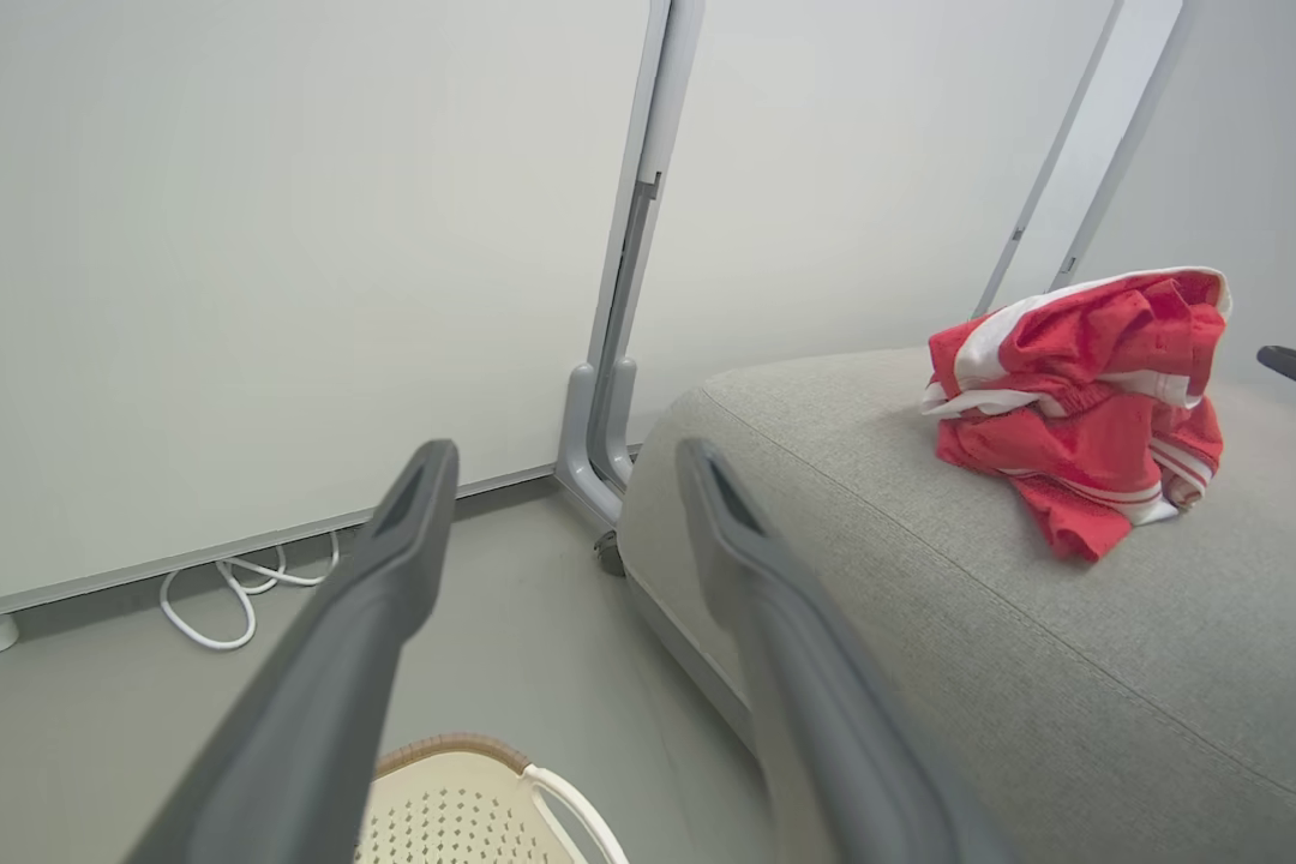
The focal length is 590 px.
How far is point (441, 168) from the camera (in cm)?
58.6
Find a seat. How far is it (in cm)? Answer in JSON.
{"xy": [957, 625], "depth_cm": 36.6}
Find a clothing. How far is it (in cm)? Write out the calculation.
Pixel: (1089, 409)
Edges: (1058, 290), (1127, 532)
Size in pixels = sqrt((1127 - 1058)**2 + (532 - 290)**2) = 252 px
True size ~ 16.8 cm
Depth = focal length * true size / size in pixels = 590 * 16.8 / 252 = 39.3 cm
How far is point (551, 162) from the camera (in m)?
0.65
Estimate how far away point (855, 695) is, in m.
0.06
